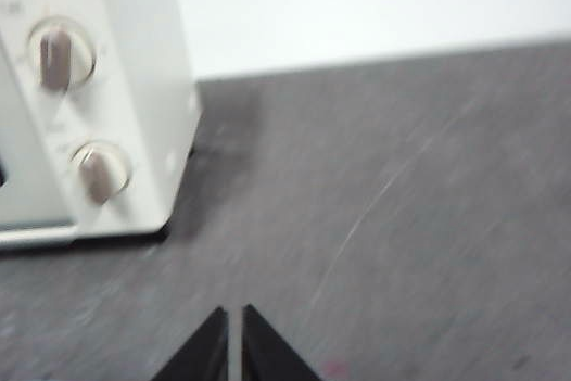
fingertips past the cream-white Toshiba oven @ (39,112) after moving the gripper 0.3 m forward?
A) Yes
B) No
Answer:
A)
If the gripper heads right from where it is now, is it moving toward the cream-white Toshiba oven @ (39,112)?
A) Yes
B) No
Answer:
B)
